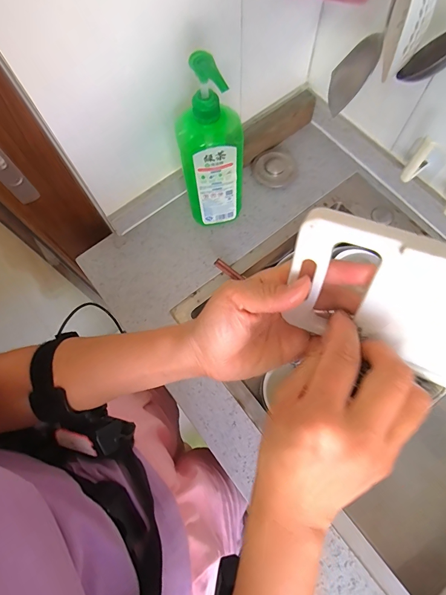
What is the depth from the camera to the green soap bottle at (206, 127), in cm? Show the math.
Edge pixels: (195, 50), (228, 222)
Real size parallel to the image plane ≈ 25.7 cm
Size in pixels = √((228 − 195)² + (222 − 50)²) = 175 px
Focal length ≈ 350 px
Distance = focal length × real size ÷ size in pixels = 350 × 25.7 ÷ 175 = 51.4 cm
